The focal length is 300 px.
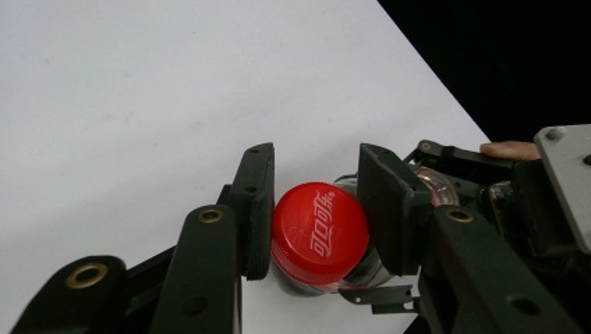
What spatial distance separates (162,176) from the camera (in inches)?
10.45

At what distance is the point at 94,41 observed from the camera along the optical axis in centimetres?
28.9

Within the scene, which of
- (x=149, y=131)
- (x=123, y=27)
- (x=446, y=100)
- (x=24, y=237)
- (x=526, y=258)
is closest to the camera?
(x=526, y=258)

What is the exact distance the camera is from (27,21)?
271 millimetres

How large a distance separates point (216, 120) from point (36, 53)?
6.39 inches

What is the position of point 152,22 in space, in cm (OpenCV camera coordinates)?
(-15.3, -15.5, 32.1)

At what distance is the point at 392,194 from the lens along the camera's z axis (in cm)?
8.4

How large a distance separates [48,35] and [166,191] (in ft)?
0.595

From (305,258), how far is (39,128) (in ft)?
0.881

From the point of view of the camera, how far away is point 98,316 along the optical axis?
0.168 feet

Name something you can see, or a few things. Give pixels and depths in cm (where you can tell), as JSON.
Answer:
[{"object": "bottle", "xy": [431, 188]}, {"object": "red cap", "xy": [319, 233], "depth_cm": 8.9}]

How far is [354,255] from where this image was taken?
0.089 m

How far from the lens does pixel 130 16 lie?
1.030ft

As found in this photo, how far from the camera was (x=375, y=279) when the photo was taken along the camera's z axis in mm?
155

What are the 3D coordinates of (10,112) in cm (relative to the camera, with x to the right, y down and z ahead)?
(-22.7, -4.4, 23.9)

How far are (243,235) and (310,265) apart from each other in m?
0.021

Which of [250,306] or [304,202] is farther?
[250,306]

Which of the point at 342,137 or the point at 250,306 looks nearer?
the point at 250,306
